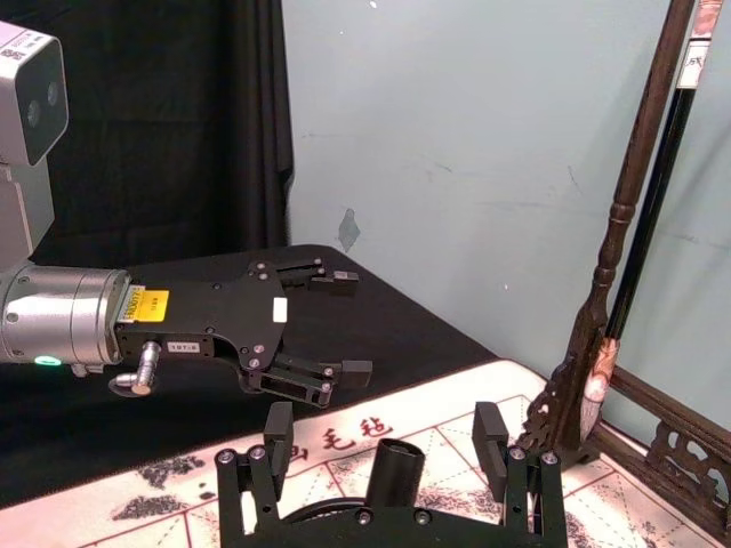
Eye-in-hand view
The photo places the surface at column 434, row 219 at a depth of 55.6 centimeters.
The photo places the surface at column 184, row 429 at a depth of 36.0 centimeters.
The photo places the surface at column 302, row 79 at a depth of 81.5 centimeters.
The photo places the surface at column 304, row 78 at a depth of 80.5 centimeters.
